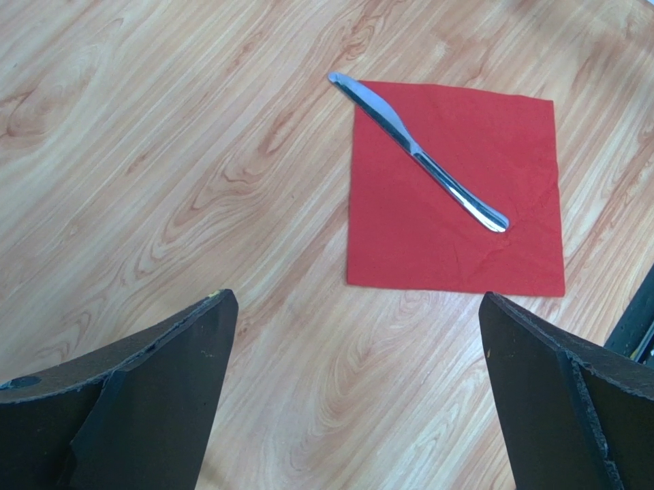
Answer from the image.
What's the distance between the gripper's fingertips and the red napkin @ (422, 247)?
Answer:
From the end effector fingertips to the red napkin @ (422, 247) it is 265 mm.
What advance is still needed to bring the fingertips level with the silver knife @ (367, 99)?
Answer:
In the pointing direction, the distance still to close between the jaws and the silver knife @ (367, 99) is 306 mm.
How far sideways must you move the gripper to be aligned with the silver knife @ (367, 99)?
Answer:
The left-right offset of the silver knife @ (367, 99) with respect to the end effector is 6 mm to the right.
